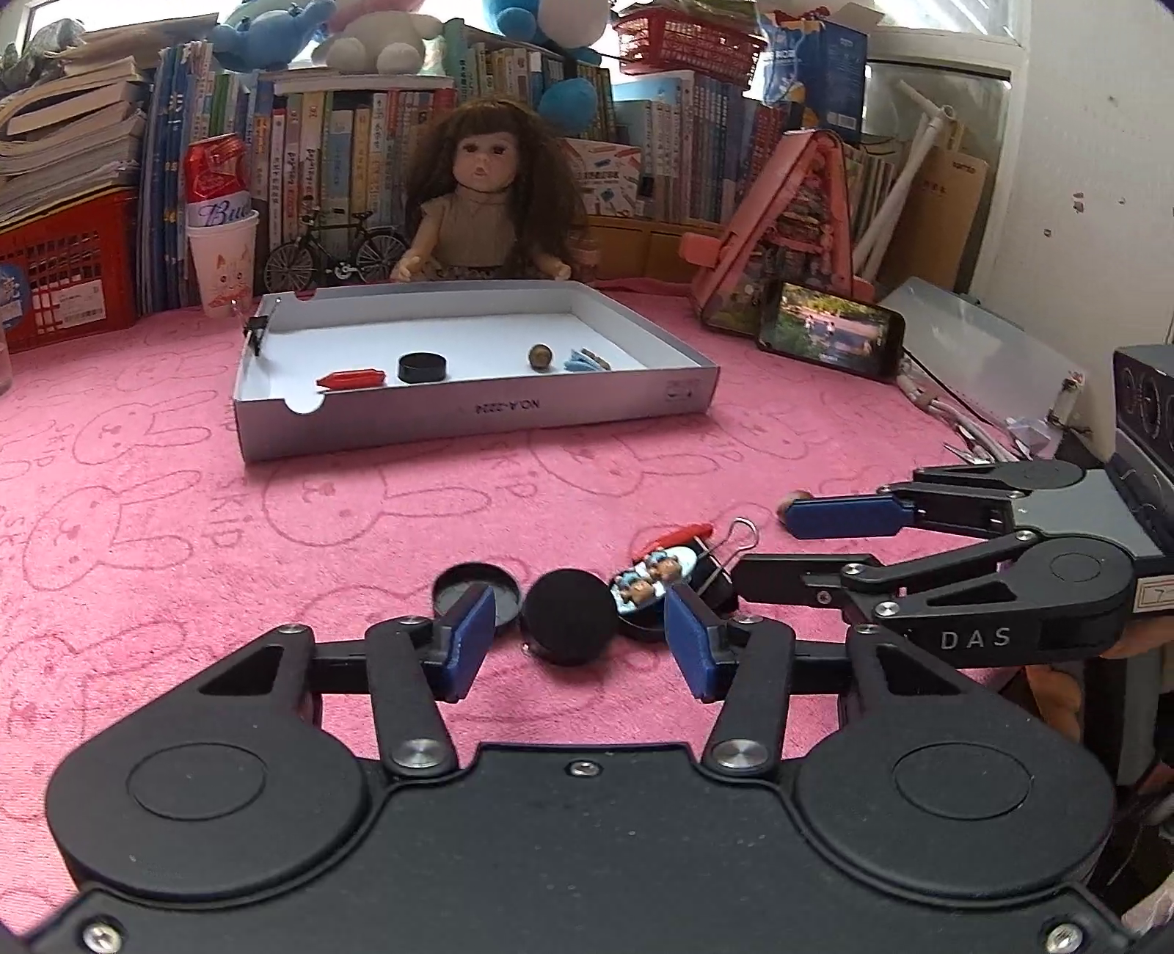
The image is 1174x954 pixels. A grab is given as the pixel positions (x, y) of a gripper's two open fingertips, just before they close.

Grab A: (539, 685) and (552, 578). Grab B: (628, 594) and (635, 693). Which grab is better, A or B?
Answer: A

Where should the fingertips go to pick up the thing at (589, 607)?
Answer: [[559, 710], [570, 564]]

